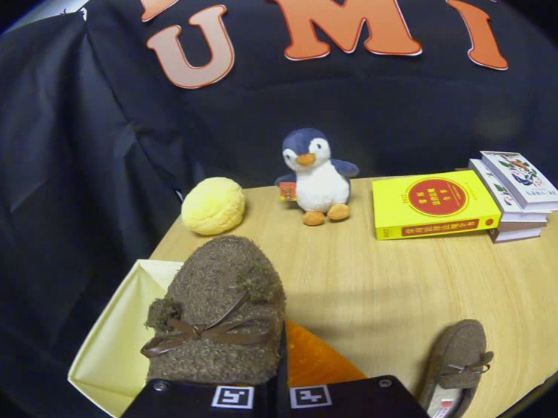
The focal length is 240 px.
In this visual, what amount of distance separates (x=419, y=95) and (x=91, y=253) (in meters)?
1.213

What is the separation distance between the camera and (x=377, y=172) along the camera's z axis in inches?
28.04

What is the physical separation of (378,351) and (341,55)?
74.2cm

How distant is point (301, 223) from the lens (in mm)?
567

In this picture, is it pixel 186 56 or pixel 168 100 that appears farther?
pixel 168 100

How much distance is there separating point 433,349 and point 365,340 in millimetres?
110

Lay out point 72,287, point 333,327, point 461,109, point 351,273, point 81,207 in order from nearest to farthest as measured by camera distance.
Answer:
point 333,327
point 351,273
point 461,109
point 72,287
point 81,207

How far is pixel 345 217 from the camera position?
529 millimetres

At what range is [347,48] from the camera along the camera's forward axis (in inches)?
19.25

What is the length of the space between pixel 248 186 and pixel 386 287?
2.211 ft

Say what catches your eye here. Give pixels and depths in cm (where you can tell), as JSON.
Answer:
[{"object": "brown fuzzy shoe", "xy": [218, 309]}, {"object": "light wood desk", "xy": [386, 294], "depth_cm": 35.6}]

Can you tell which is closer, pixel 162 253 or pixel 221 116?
pixel 162 253

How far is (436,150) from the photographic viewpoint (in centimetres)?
59.8

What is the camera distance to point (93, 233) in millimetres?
722

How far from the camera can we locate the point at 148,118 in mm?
818

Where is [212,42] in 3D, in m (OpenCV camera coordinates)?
(-0.196, -0.590, 0.562)

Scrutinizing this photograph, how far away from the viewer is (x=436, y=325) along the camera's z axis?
27.6 cm

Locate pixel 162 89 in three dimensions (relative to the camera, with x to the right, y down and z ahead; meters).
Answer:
(-0.421, -0.513, 0.722)
